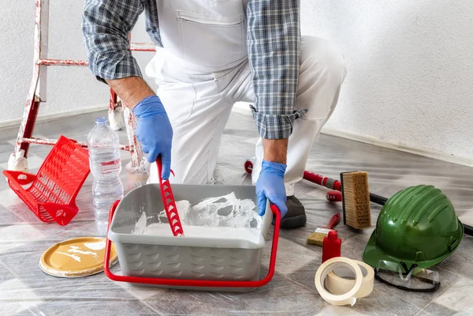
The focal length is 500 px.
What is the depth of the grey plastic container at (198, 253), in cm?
104.8
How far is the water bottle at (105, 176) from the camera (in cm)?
157.6
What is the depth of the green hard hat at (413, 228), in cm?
118.6
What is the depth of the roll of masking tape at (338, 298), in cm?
108.6
